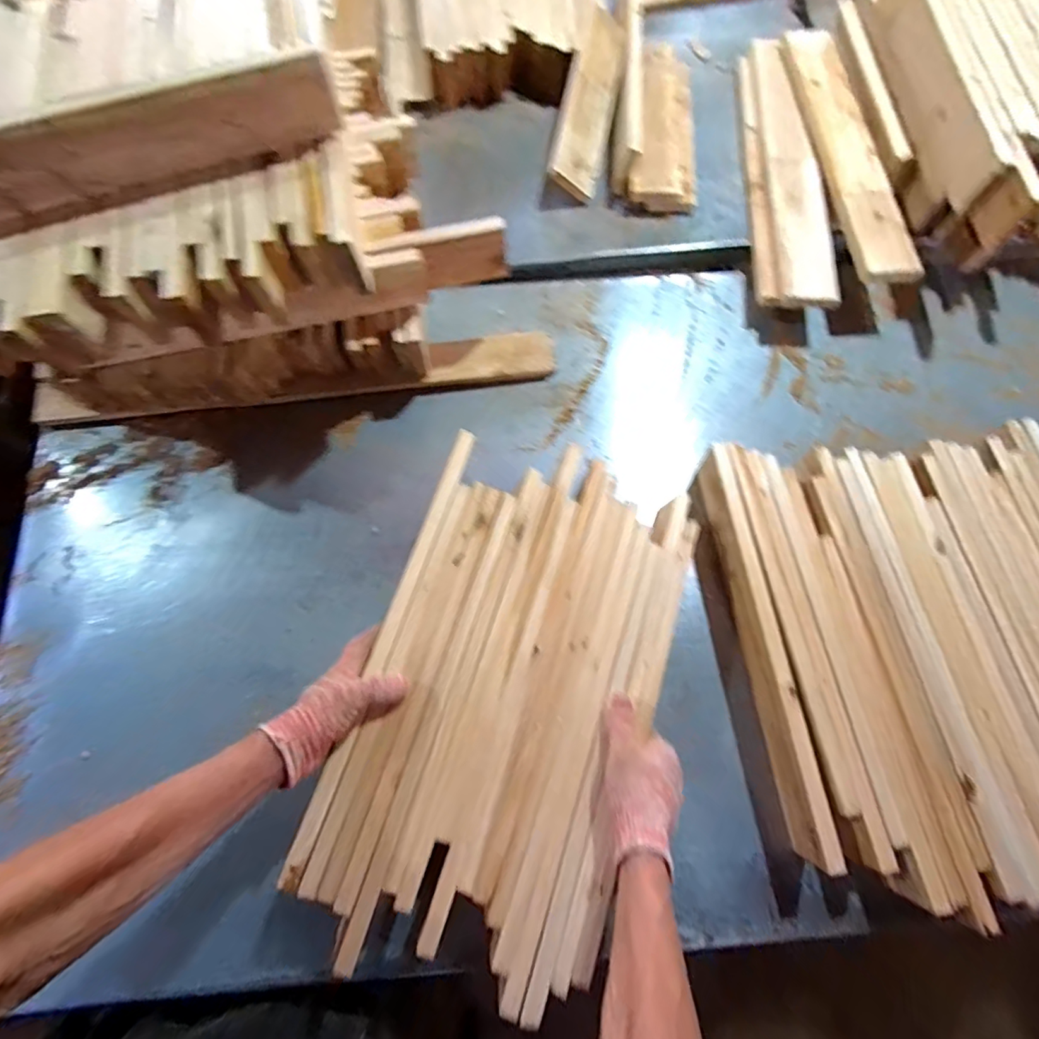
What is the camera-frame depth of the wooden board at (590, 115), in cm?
84.8
